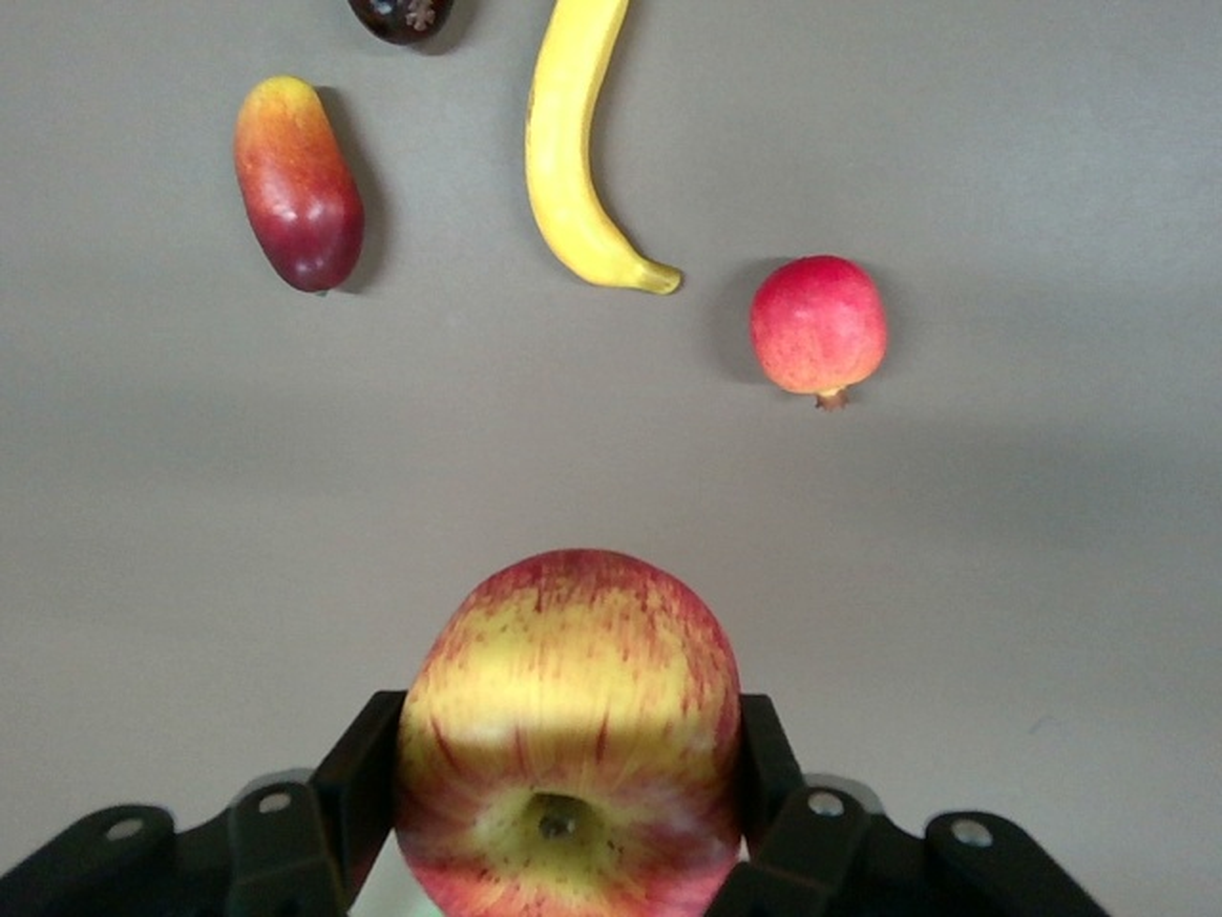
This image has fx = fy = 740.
<question>In this frame rotated by 180 degrees, is the apple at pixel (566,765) to the left or right of the red fruit at pixel (816,314)?</question>
<answer>Right.</answer>
<question>In a horizontally flipped copy of this photo, is the apple to the right or left of the red fruit at pixel (816,314)?</question>
<answer>Right.</answer>
<question>Which direction should the apple be pushed, toward the camera or away from the camera, so it ends up the same distance from the lens as the banana?</question>
<answer>Away from the camera.</answer>
<question>Scanning the photo from top to bottom, which of the red fruit at pixel (816,314) or the apple would you reach first?</question>
<answer>The red fruit.</answer>
<question>Compared with the banana, does the apple need the focus ring turned more toward infinity?</question>
<answer>No.</answer>
